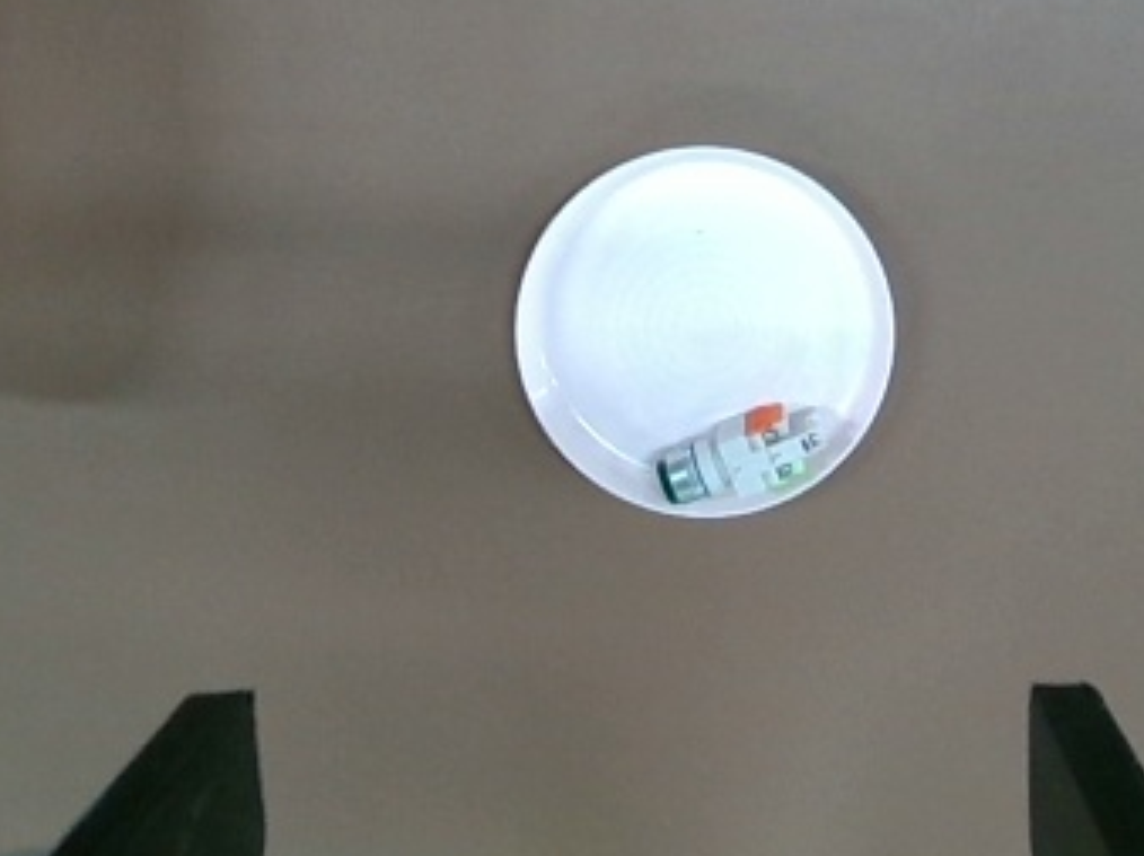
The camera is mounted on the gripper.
Does the plate at (705, 289) surpass 10 inches in width? No
What's the camera depth reading for the plate at (705, 289), in inches? 25.6
